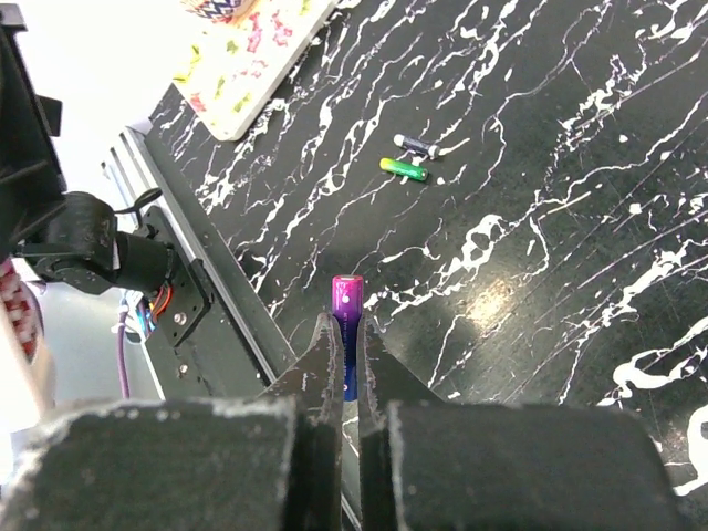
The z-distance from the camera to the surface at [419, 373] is 318 millimeters.
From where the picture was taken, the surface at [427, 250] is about 337 millimeters away.
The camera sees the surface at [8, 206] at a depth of 183 millimeters.
